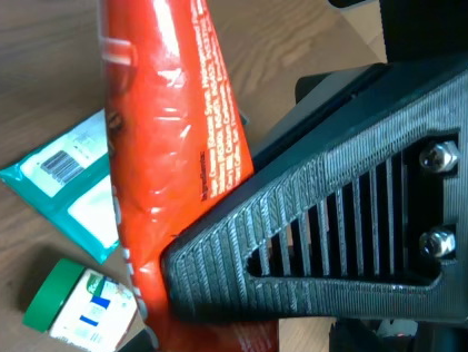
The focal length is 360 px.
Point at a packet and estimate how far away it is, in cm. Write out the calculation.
Pixel: (59, 177)
Opposite edges: (50, 143), (112, 249)
Span in the image = sqrt((112 - 50)^2 + (249 - 143)^2) = 123 px
Physical span: about 14.0 cm
Distance = focal length * physical span / span in the image = 360 * 14.0 / 123 = 41.0 cm
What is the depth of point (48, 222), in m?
0.39
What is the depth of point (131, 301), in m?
0.34
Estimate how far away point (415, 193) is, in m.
0.08
